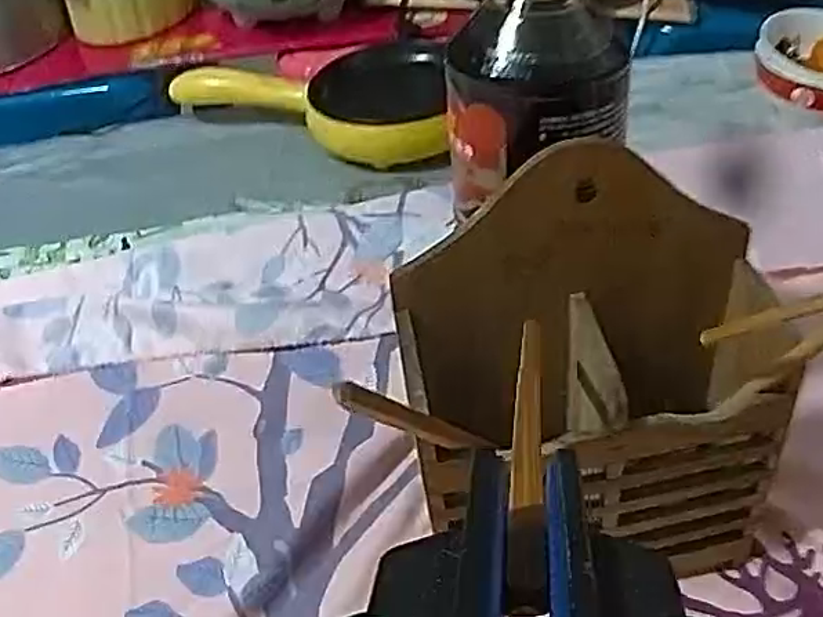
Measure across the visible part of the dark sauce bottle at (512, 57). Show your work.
True span ≈ 7.0 cm
Edge pixels: (447, 62), (626, 50)
Span in pixels = sqrt((626 - 447)^2 + (62 - 50)^2) = 179 px
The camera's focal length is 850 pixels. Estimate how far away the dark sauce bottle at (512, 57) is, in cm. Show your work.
Distance from the camera = focal length * true span / span in pixels = 850 * 7.0 / 179 = 33.2 cm
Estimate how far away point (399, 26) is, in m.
0.84
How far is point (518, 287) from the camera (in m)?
0.32
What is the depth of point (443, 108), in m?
0.65
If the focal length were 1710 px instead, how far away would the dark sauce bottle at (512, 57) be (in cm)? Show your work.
Distance from the camera = focal length * true span / span in pixels = 1710 * 7.0 / 179 = 66.9 cm
